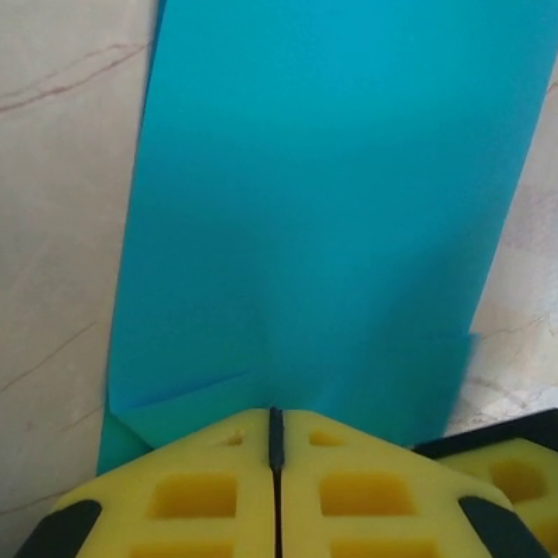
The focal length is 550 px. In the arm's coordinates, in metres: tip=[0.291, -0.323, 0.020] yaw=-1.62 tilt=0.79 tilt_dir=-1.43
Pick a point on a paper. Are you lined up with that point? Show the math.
Paper: at (350, 147)
Going straight down, the gripper lands at: (265, 432)
Offset right in the image ≈ 0.017 m
Offset up in the image ≈ 0.048 m
Image right, in the arm's axes = (cos(yaw), sin(yaw)) = (cos(-1.62), sin(-1.62)) = (-0.049, -0.999)
Image up, in the arm's axes = (-sin(yaw), cos(yaw)) = (0.999, -0.049)
Move = offset right × image right + offset up × image up = 0.017 × (-0.049, -0.999) + 0.048 × (0.999, -0.049) = (0.047, -0.019) m
Goal = tip + move = (0.291, -0.323) + (0.047, -0.019) = (0.338, -0.342) m
Length of the move = √(0.047² + (-0.019)²) = 0.051 m
Lined up (within 0.02 m)? 0.051 ≥ 0.02, so no
